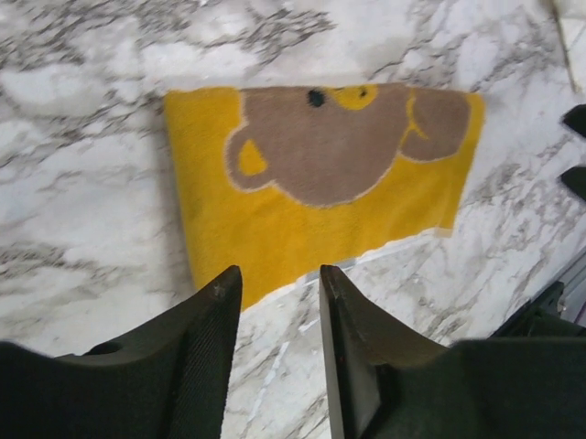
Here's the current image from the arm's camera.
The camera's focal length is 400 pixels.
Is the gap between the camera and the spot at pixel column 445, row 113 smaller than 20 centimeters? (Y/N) N
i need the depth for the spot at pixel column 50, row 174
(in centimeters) 18.0 centimeters
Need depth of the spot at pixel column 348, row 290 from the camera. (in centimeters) 11.3 centimeters
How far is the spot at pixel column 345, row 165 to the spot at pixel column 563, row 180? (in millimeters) 123 millimeters
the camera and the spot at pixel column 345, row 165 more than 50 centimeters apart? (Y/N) N
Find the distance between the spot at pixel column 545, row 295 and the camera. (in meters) 0.570 meters
